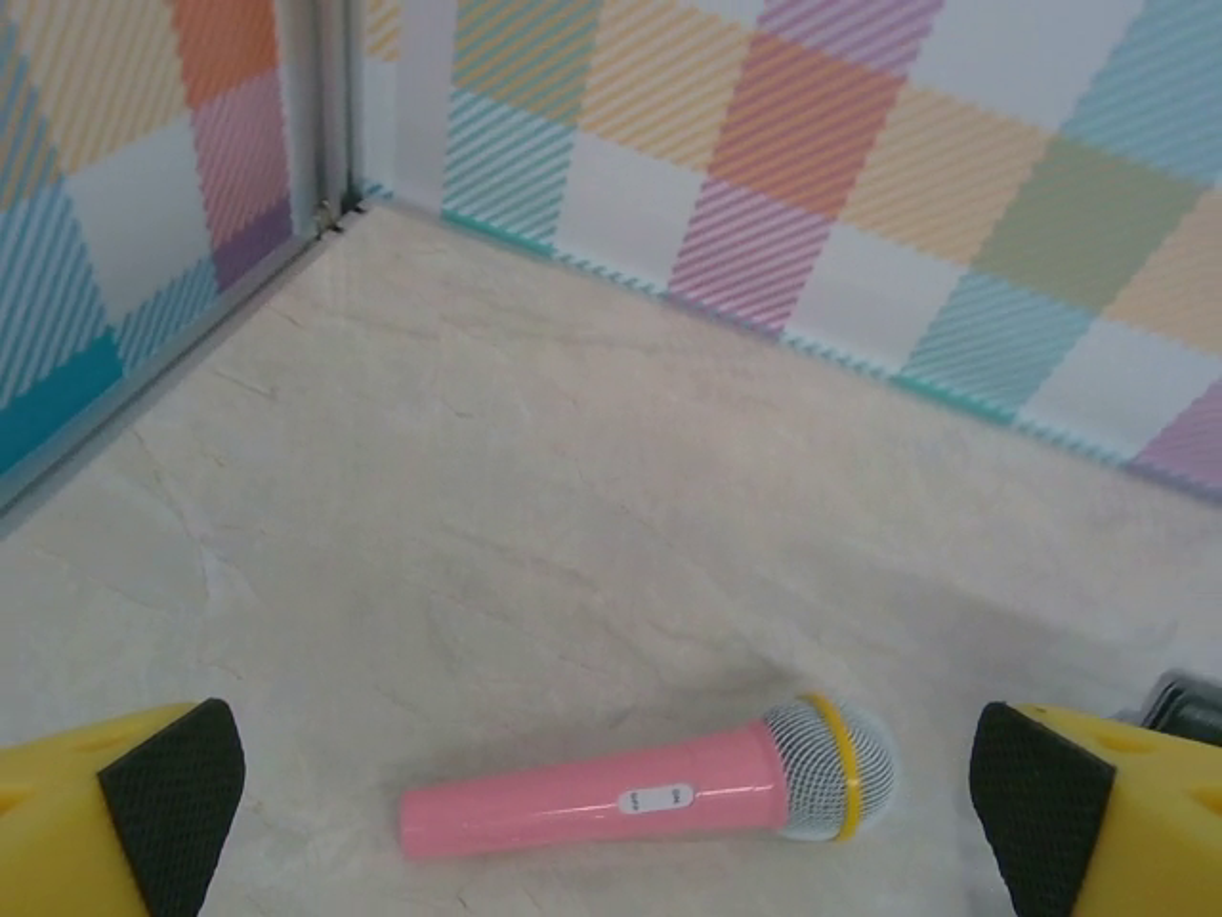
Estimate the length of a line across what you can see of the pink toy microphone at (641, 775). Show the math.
Real size ≈ 15.9 cm
Edge pixels: (445, 784), (895, 764)
Size in the image = sqrt((895 - 445)^2 + (784 - 764)^2) = 450 px
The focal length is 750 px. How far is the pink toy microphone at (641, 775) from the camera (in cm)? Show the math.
Depth = focal length * real size / size in the image = 750 * 15.9 / 450 = 26.5 cm
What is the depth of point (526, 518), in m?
0.36
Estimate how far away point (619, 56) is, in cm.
43.8
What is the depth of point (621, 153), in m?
0.48
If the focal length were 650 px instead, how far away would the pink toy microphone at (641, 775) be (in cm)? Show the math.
Depth = focal length * real size / size in the image = 650 * 15.9 / 450 = 23.0 cm
